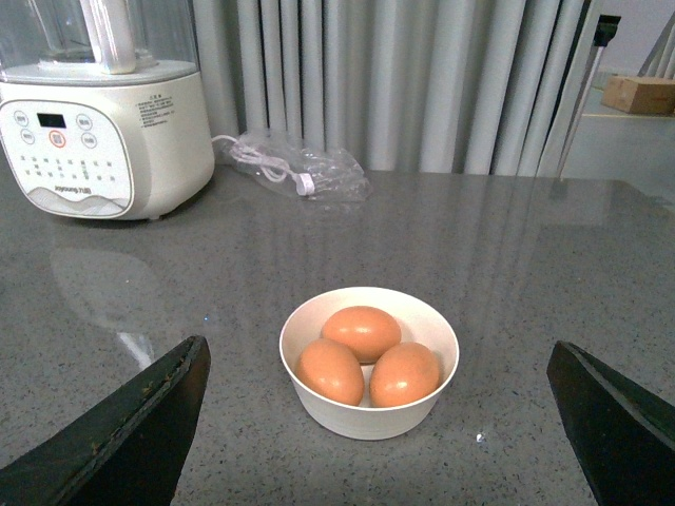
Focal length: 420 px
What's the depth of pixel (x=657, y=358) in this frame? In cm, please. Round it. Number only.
34
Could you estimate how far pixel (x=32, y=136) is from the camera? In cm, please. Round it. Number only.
45
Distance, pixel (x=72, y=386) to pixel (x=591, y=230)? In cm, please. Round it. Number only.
59
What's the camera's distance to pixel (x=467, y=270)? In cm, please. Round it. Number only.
45
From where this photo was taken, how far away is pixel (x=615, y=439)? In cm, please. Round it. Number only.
8
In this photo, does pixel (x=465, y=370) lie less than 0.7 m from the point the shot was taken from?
Yep
